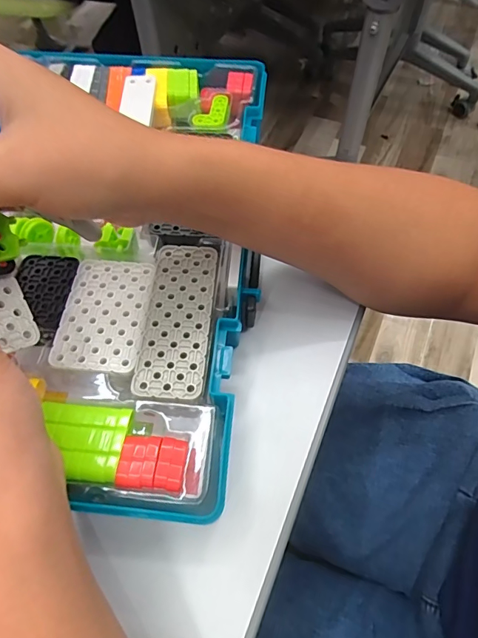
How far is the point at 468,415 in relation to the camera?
1.241ft

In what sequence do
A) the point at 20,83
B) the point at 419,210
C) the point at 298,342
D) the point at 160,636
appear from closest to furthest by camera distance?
the point at 20,83
the point at 160,636
the point at 419,210
the point at 298,342

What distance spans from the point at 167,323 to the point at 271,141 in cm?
122.7

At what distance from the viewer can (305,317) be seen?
29.6cm

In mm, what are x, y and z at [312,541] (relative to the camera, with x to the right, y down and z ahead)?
(67, 203, 394)

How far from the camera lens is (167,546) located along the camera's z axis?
23.0 centimetres

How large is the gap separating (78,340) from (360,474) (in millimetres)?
261

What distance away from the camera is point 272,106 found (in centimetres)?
138.4

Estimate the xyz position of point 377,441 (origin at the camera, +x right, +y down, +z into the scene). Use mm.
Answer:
(122, 107, 378)

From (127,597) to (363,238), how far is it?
22.7 centimetres

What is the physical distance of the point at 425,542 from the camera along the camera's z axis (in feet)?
1.13

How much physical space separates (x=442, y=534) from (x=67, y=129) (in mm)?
375

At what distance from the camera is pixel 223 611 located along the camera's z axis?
0.22 metres

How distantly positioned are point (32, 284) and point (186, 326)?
10.3 cm

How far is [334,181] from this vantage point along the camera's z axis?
23.2cm

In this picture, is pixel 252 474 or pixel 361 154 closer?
pixel 252 474

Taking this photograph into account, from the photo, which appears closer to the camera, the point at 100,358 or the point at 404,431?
the point at 100,358

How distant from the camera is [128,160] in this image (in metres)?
0.18

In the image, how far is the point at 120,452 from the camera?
215 mm

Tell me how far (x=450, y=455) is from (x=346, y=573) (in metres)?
0.15

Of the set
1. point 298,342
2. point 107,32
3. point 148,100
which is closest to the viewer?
point 298,342

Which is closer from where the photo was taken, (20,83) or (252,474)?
(20,83)

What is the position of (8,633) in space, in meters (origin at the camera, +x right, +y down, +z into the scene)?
(-0.075, 0.103, 0.140)
